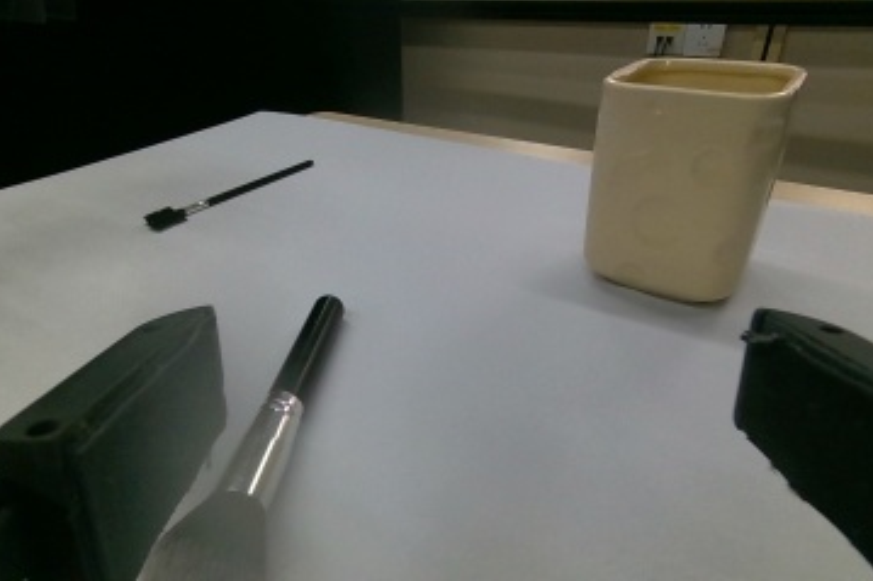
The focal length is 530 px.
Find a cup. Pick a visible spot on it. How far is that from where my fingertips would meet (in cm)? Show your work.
Where the fingertips would meet: pixel (471, 318), depth ≈ 11.2 cm
Cup: pixel (694, 113), depth ≈ 23.0 cm
Forward = object depth − fingertip depth = 23.0 − 11.2 = 11.8 cm
Right of the fingertips ≈ 10.7 cm
Down from the fingertips ≈ -8.3 cm
Straight-line distance = √(forward² + right² + down²) = √(11.8² + 10.7² + (-8.3)²) = 18.0 cm
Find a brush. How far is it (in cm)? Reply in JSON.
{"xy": [210, 550], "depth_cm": 15.8}
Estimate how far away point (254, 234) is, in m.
0.379
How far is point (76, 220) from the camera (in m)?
0.419
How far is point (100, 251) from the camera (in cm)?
36.9
